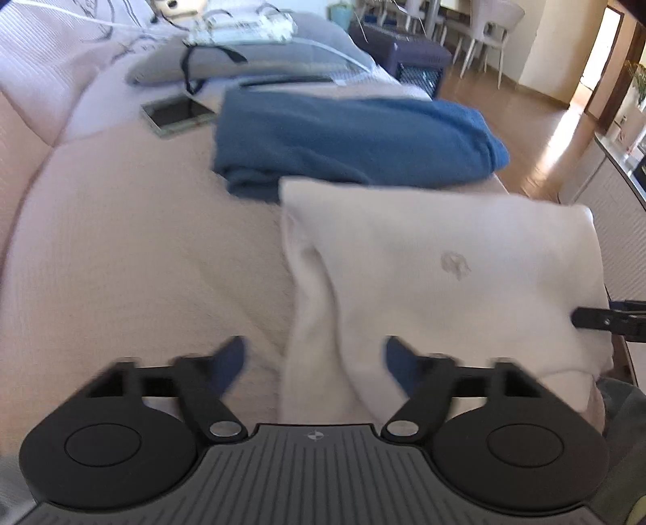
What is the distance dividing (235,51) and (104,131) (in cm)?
23.1

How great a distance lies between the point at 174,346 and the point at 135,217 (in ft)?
0.414

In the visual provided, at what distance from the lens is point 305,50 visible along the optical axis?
1.265 feet

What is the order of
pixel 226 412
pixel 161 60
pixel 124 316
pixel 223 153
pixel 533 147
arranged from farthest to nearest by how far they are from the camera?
pixel 533 147 > pixel 161 60 > pixel 223 153 > pixel 124 316 > pixel 226 412

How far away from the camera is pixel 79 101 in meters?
0.356

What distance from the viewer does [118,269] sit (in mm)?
208

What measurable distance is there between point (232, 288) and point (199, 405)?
15.3 cm

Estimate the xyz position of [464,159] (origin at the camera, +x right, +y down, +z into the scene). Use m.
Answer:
(0.156, -0.117, 0.268)

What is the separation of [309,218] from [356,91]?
29.2 cm

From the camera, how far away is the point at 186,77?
364 millimetres

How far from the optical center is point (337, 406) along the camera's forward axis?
0.163 m

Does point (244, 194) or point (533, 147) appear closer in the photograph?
point (244, 194)

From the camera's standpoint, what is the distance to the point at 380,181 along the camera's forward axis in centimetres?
24.4

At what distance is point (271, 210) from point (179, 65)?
338mm

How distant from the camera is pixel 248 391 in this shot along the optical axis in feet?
0.599

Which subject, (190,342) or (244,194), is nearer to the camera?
(190,342)

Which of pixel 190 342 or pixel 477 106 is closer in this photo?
pixel 190 342

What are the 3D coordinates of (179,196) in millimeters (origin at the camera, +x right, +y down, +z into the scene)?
(-120, -69, 249)

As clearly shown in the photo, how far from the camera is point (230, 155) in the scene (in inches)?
9.23

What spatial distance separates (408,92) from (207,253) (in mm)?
388

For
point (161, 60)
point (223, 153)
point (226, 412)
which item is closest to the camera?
point (226, 412)

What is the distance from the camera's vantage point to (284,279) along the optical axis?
0.220 meters

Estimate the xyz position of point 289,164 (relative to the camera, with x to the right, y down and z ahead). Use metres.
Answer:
(-0.019, -0.089, 0.238)
